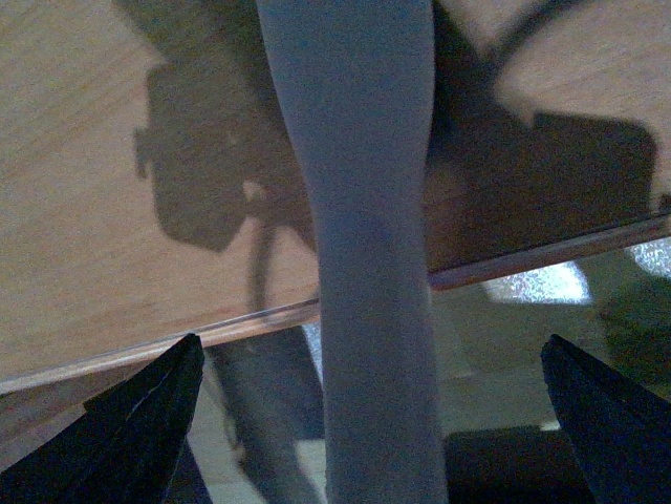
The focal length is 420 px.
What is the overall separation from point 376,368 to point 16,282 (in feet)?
0.777

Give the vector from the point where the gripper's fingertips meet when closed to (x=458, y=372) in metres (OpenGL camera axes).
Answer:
(0.193, -0.166, -0.581)

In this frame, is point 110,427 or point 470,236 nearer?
point 110,427

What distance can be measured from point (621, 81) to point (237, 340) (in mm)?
174

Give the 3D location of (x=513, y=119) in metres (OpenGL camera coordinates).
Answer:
(0.053, 0.041, -0.125)

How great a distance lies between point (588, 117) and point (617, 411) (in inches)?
3.21

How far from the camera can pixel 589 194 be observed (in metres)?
0.121

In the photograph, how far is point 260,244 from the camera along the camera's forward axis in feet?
0.550

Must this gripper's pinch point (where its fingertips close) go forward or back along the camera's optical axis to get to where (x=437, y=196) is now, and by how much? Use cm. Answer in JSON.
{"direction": "forward", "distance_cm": 3.7}

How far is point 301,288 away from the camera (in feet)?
0.541

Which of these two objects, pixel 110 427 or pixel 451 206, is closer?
pixel 110 427

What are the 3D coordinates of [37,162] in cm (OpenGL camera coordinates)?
(-14.8, 4.7, -20.5)

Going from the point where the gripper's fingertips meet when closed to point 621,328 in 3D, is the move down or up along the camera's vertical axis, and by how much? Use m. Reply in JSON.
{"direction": "down", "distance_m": 0.078}

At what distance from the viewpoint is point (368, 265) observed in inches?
3.35

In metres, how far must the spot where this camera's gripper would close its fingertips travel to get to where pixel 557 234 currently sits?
0.070

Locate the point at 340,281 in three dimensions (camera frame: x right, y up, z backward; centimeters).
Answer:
(0.1, -0.5, -8.6)

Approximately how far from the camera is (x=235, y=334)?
0.182 meters

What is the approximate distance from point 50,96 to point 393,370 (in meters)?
0.206

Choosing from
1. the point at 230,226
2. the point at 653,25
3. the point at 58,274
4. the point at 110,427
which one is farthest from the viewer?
the point at 58,274

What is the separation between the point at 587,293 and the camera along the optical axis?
59.1 centimetres

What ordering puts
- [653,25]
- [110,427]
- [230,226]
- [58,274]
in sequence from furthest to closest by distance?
[58,274] > [230,226] > [653,25] > [110,427]

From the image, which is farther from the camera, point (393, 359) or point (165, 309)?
point (165, 309)

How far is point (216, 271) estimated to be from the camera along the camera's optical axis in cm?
17.8

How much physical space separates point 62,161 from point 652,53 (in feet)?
0.764

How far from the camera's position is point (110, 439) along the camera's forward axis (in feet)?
0.217

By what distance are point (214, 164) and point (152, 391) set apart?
11.2 cm

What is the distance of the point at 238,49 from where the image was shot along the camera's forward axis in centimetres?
15.5
